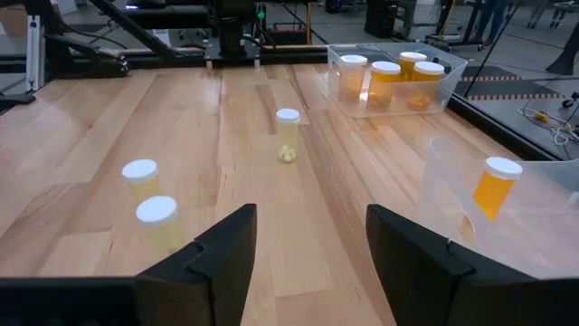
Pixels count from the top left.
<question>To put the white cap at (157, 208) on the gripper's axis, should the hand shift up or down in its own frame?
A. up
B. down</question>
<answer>B. down</answer>
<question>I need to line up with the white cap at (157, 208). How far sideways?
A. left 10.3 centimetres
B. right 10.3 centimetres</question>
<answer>A. left 10.3 centimetres</answer>
